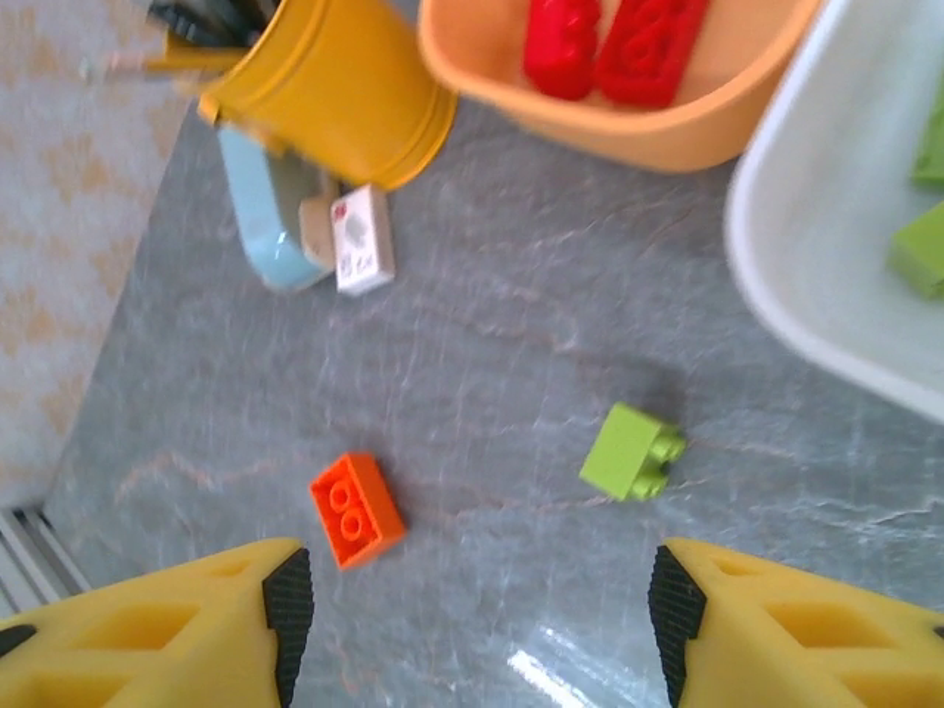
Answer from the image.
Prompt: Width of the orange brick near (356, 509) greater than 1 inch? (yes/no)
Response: Yes

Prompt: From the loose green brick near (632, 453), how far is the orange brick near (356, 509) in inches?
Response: ~5.7 inches

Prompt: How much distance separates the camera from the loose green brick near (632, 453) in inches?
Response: ~8.3 inches

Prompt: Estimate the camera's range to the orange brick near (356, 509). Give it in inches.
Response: ~11.2 inches

